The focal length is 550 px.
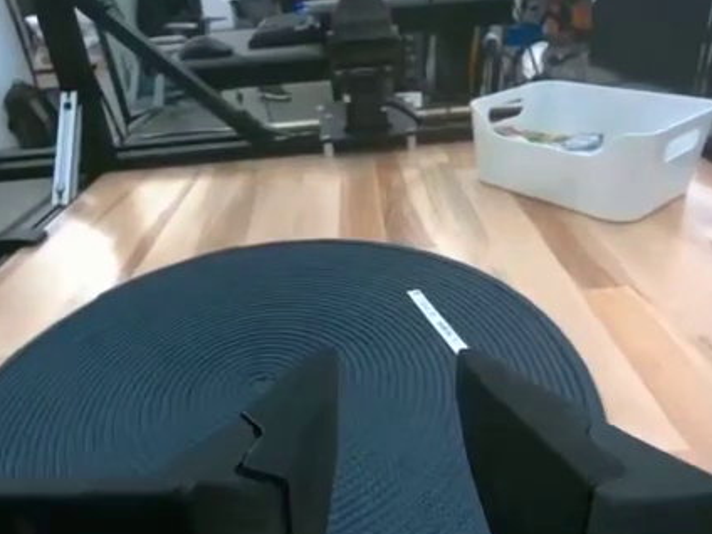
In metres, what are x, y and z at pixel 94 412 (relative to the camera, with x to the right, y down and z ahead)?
(-0.152, 0.084, 0.312)

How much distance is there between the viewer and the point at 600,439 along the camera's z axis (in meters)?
0.07

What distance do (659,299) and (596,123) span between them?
275mm

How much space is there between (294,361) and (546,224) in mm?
272

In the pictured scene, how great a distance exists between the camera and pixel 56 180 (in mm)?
649

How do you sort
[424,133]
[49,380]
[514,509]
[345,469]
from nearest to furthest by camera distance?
[514,509] < [345,469] < [49,380] < [424,133]

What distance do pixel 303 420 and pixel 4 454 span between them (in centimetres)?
29.5

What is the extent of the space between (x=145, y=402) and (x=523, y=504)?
28.6cm

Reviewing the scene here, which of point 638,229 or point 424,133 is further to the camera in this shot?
point 424,133

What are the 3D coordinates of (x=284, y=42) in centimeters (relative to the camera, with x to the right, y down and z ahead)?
(-16.0, -49.9, 121.5)

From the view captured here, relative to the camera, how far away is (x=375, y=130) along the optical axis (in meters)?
0.71

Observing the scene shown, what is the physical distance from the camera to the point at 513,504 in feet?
0.26

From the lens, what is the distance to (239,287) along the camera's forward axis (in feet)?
1.41

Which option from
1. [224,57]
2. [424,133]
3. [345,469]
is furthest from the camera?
[224,57]

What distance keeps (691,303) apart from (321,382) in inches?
14.25

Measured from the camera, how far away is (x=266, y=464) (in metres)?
0.06

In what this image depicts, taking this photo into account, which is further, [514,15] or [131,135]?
[514,15]

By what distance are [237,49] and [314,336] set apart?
0.98m

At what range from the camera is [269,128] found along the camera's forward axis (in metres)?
0.72

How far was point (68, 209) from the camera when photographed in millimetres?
619

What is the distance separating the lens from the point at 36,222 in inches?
22.92

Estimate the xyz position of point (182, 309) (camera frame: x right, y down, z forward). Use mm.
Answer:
(-130, 32, 405)

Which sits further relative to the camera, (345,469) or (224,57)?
(224,57)
